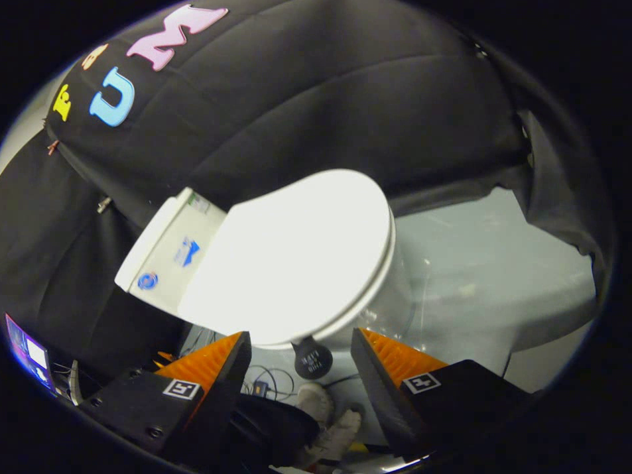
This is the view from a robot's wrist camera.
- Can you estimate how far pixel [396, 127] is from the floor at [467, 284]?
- 19.7 inches.
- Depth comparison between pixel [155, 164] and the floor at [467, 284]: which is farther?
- Pixel [155, 164].
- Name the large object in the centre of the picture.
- A toilet with its lid closed
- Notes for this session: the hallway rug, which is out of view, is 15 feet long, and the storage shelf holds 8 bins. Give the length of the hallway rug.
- 15 feet
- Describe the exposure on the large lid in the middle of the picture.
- Overexposed, almost pure white
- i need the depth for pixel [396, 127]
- 19.3 inches.
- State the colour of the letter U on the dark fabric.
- The letter U is light blue.
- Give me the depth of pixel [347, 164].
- 24.8 inches.
